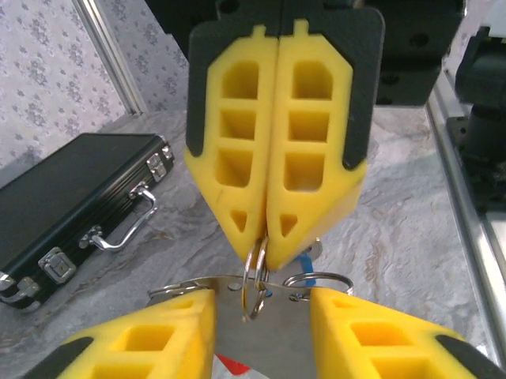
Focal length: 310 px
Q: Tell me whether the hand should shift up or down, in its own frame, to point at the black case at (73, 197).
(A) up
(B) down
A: B
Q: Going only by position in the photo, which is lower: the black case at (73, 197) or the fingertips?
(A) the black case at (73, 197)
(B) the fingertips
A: B
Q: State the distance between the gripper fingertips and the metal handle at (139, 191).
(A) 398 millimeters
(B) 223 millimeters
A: A
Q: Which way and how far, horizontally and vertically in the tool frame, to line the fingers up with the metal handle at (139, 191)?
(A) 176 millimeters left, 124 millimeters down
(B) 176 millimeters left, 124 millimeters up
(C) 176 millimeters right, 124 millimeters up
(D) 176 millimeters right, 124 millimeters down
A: A
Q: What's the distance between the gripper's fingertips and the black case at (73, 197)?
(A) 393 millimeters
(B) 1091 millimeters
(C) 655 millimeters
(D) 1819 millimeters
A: A
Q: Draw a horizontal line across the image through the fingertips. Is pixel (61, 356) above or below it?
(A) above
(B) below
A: B
